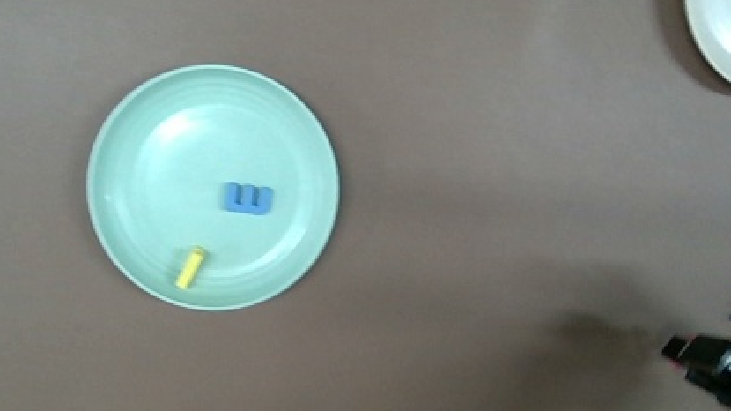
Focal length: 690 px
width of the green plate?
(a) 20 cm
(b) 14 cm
(a)
